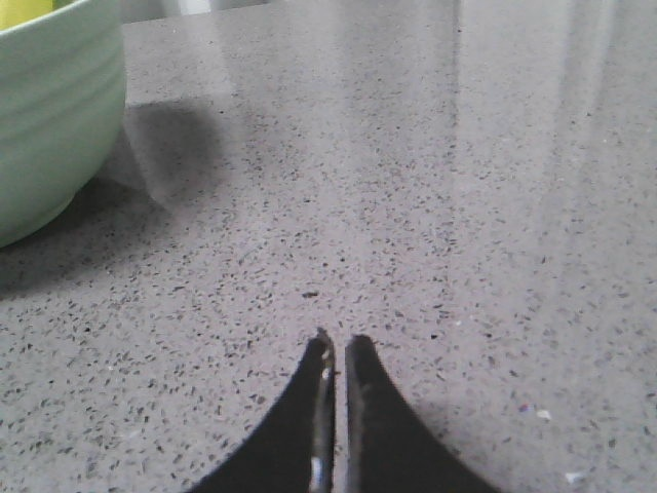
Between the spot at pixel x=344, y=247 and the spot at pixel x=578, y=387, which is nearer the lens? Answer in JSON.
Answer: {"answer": "spot at pixel x=578, y=387"}
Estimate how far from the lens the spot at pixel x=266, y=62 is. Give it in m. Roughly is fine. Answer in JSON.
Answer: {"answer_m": 0.42}
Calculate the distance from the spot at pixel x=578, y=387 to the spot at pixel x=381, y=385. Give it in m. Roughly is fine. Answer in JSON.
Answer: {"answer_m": 0.09}
